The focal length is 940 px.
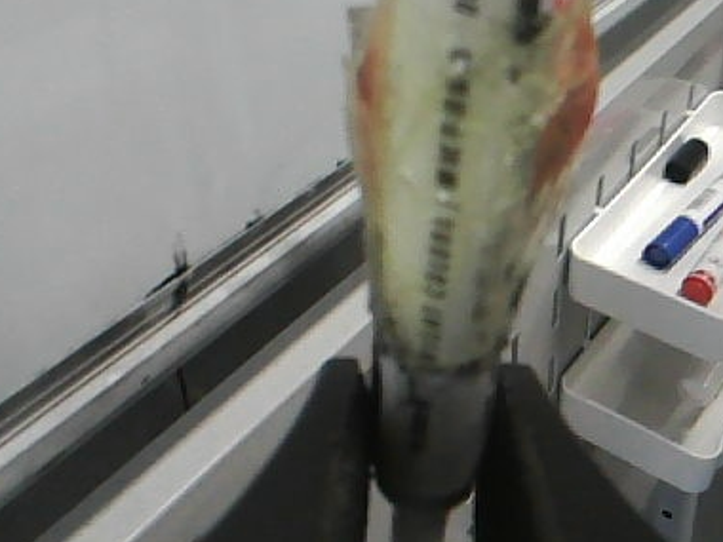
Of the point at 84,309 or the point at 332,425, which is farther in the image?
the point at 84,309

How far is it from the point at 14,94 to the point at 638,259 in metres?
0.349

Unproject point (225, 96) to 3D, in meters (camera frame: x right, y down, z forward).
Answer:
(-0.032, -0.041, 0.217)

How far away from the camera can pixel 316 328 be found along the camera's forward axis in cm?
28.9

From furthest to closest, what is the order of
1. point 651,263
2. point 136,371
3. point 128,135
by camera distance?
point 651,263, point 136,371, point 128,135

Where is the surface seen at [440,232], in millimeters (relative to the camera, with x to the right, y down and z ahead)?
(8, -4, 91)

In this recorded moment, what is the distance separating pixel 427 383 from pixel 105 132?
4.55 inches

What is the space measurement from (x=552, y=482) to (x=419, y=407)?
0.022 metres

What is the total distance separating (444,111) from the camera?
0.082 metres

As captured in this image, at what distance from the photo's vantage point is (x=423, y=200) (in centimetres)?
8.9

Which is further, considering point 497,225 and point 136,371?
point 136,371

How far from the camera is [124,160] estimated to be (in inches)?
7.88

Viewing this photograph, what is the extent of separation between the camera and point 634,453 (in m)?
0.480

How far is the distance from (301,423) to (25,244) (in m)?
0.110

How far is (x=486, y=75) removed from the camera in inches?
3.09

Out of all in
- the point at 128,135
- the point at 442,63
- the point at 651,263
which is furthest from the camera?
the point at 651,263

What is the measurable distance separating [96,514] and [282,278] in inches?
2.80

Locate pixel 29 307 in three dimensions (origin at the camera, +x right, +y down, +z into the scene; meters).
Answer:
(-0.066, 0.007, 0.195)

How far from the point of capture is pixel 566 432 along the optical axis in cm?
9.7

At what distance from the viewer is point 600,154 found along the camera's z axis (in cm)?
42.8

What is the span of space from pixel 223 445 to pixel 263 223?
61 mm

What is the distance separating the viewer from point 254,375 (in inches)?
10.76
